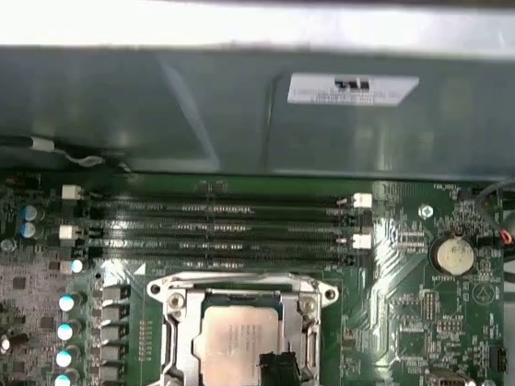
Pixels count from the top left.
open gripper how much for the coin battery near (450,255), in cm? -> Approximately 2.3 cm.
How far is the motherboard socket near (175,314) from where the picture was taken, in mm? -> 194 mm, roughly.
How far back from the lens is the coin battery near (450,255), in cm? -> The depth is 19.3 cm.
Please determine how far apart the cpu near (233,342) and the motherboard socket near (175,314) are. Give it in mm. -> About 34 mm, straight-line.
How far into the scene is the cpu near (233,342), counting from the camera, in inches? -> Estimated at 7.4 in.
